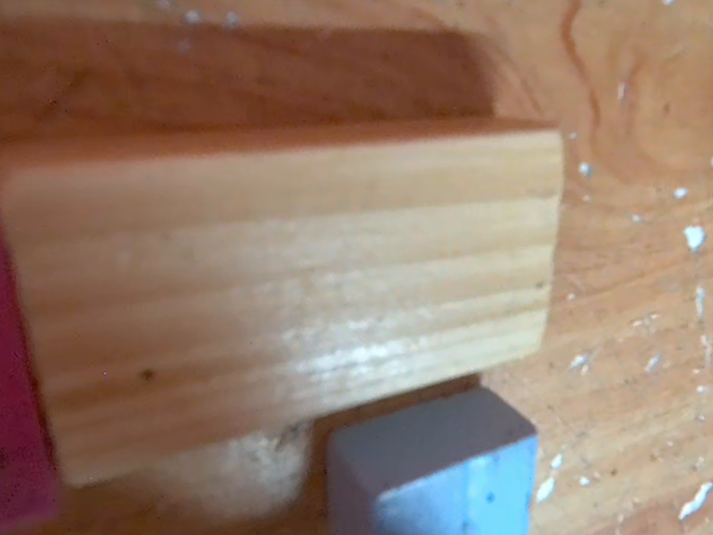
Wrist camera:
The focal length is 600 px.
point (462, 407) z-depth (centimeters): 9.0
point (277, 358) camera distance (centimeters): 6.4
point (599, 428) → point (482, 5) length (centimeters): 7.9
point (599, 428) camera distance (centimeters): 11.5
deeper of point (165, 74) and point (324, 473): point (324, 473)
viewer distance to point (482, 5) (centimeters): 7.8
